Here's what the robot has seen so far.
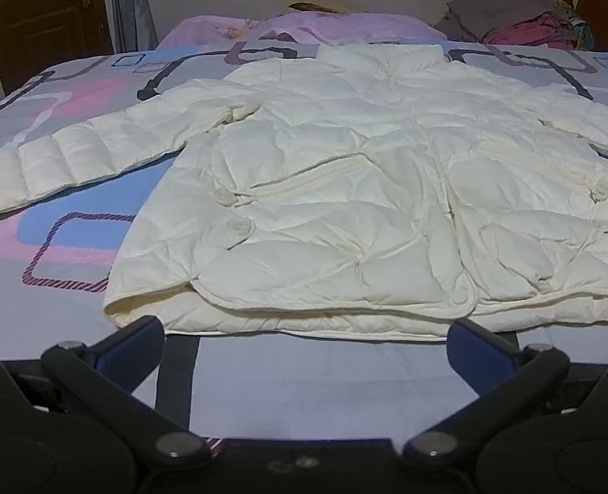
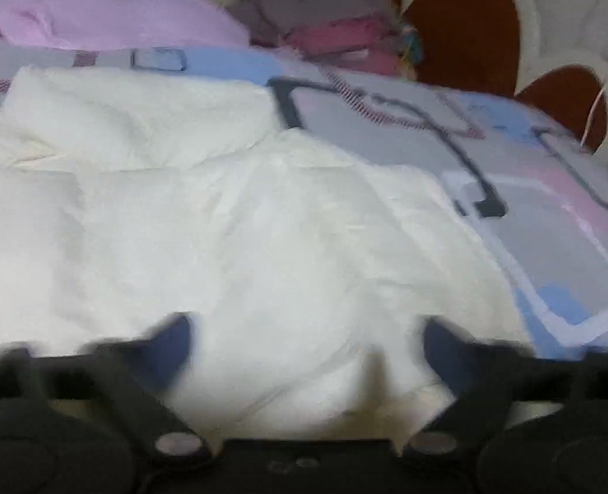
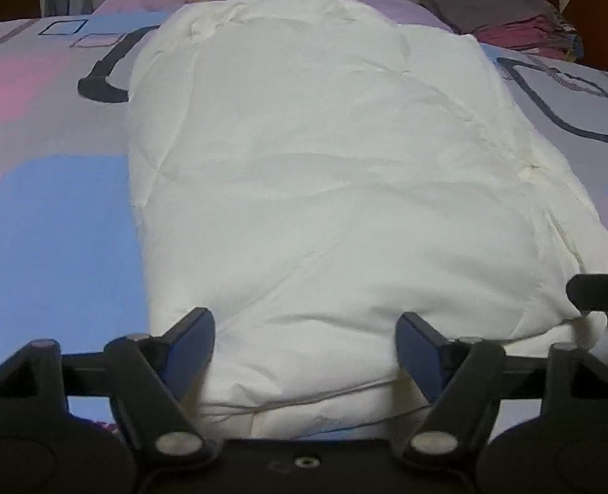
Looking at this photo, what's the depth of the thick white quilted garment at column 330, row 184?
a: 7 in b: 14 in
a
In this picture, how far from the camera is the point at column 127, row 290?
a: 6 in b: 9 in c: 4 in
b
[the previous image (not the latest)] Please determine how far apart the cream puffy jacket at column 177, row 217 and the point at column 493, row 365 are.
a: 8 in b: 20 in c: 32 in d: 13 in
a
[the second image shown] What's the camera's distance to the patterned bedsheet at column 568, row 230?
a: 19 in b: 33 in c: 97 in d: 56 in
a
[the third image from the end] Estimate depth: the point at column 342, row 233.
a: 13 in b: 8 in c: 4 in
a
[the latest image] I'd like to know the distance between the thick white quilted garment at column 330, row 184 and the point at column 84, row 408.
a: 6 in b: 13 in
a
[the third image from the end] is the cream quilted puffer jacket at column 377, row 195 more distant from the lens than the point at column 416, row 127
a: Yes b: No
b
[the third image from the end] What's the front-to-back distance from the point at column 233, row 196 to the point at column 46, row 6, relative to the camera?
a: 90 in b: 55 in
b
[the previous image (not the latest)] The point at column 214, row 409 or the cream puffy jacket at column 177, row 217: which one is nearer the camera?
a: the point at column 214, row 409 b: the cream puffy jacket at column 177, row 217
a
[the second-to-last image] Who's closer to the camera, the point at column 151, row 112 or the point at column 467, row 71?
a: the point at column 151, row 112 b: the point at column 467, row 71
a
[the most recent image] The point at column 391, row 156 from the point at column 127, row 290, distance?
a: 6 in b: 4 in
a
